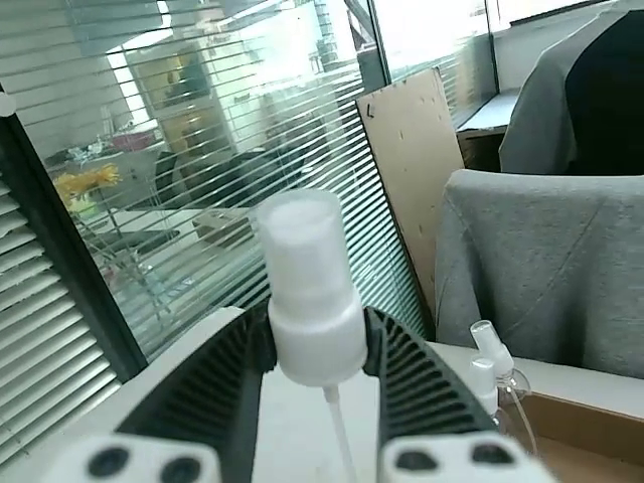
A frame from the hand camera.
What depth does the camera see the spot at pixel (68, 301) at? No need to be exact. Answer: 69 cm
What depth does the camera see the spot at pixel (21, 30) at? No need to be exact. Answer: 64 cm
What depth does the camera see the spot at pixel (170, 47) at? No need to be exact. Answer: 83 cm
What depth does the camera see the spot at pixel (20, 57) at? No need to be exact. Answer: 64 cm
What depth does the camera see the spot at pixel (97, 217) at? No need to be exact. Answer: 74 cm
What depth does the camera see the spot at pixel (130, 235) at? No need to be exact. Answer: 78 cm
